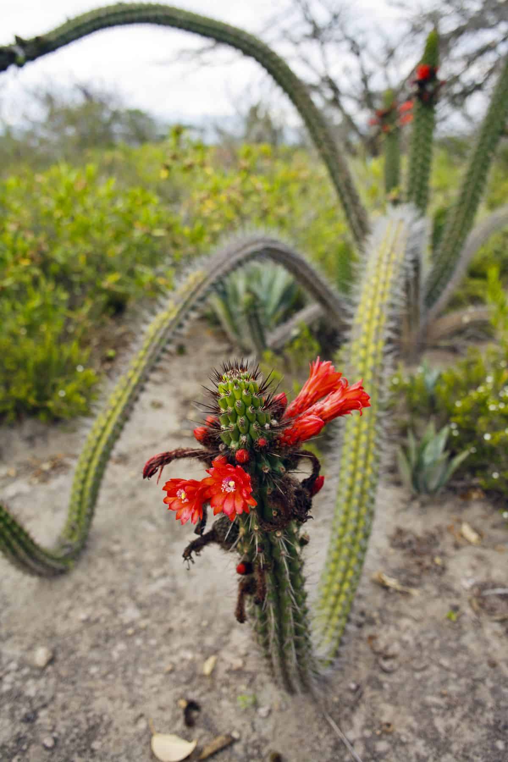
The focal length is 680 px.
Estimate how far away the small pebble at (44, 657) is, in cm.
77.7
